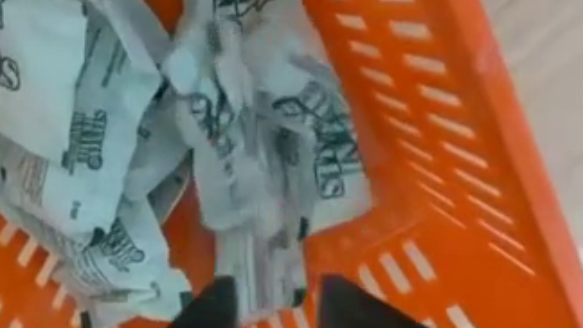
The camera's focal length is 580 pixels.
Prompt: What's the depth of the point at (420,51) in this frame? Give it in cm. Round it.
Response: Around 10 centimetres

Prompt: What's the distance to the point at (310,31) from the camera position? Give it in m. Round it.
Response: Around 0.13 metres

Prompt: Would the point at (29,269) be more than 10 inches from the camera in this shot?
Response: No

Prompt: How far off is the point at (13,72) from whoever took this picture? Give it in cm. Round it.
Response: Around 11 centimetres

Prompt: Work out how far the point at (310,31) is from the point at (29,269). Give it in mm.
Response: Around 83 millimetres

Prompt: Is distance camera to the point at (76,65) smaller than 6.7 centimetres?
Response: No

